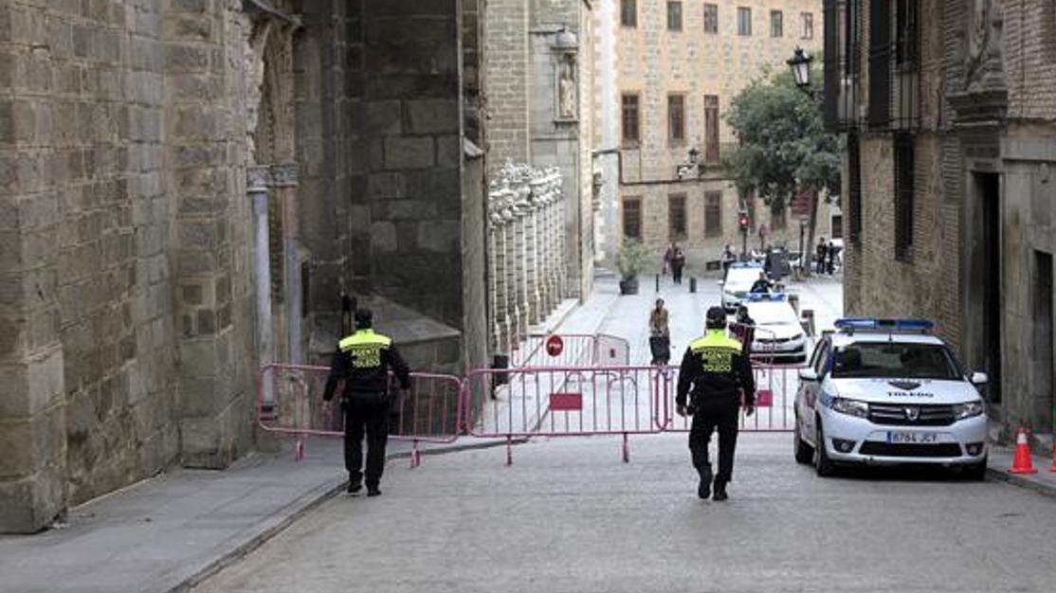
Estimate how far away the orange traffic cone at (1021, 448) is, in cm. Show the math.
Endpoints: (1023, 427), (1013, 473)
Real span ≈ 40.4 cm
Span in pixels = √((1023 − 1013)² + (473 − 427)²) = 47 px
Focal length ≈ 1880 px
Distance = focal length × real span ÷ span in pixels = 1880 × 40.4 ÷ 47 = 1616.0 cm
